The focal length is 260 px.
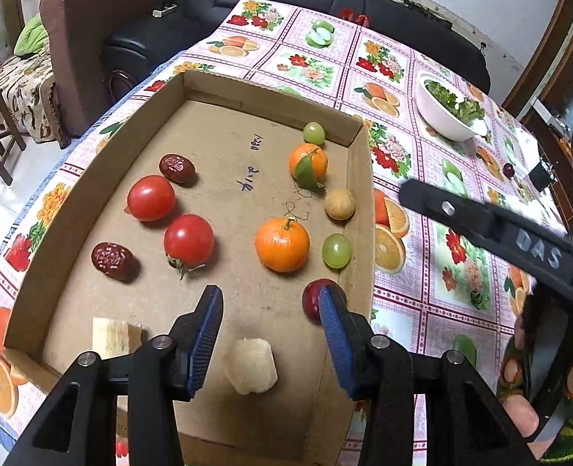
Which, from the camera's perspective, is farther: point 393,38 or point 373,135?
point 393,38

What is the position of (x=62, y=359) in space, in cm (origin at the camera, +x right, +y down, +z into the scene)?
(-14.6, 8.7, 11.1)

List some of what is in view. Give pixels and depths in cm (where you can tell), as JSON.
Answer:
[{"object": "tomato", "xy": [189, 241], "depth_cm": 15.0}, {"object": "brown armchair", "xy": [103, 20]}, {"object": "wrinkled red date", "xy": [112, 260], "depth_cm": 13.8}, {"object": "shallow cardboard tray", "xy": [363, 200], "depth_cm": 20.6}, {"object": "small tan round fruit", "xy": [339, 204], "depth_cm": 20.6}, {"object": "dark red fruit", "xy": [311, 298], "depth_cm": 16.2}]

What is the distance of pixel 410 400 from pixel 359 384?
0.056ft

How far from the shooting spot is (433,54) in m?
1.035

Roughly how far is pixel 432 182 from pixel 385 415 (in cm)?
30.6

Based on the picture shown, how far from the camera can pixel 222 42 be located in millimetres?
337

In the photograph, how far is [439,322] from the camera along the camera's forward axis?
0.652 ft

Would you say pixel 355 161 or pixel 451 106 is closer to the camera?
pixel 355 161

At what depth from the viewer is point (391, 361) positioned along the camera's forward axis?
2.70 inches

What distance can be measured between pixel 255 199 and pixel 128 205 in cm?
9.8

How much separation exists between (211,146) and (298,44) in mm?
298

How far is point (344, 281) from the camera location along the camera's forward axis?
0.616ft

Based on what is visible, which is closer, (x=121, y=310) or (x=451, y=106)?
(x=121, y=310)

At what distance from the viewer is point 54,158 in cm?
99.5

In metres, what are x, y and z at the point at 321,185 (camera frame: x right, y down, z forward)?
(0.029, -0.039, 0.217)

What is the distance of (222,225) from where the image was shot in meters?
0.190

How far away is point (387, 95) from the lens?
36.7 centimetres
